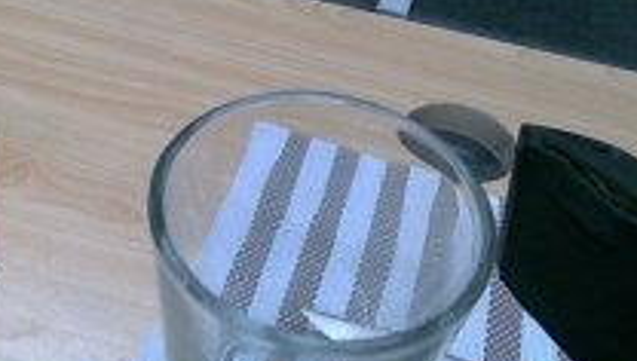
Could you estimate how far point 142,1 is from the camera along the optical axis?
352 millimetres

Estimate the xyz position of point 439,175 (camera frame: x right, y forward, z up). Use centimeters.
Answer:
(2.3, 14.1, 0.1)

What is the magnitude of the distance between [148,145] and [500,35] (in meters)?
1.36

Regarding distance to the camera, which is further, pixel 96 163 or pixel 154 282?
pixel 96 163

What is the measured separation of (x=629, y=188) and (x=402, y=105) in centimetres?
23.9

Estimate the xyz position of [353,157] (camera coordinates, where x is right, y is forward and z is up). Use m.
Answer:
(0.007, 0.152, 0.005)

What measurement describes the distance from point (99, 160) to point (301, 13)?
150mm

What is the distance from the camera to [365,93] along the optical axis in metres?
0.33

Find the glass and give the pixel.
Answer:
(316,289)

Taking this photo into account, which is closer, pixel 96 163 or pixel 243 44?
pixel 96 163

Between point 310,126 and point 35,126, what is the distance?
17.8 cm

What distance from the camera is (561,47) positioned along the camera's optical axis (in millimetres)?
1527

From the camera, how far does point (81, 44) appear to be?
321 millimetres

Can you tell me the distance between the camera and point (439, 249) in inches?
5.77

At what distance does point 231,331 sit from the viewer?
0.11 metres

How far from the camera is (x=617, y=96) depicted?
1.143 feet

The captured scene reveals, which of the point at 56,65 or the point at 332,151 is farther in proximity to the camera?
the point at 56,65

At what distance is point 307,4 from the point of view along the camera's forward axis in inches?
14.58
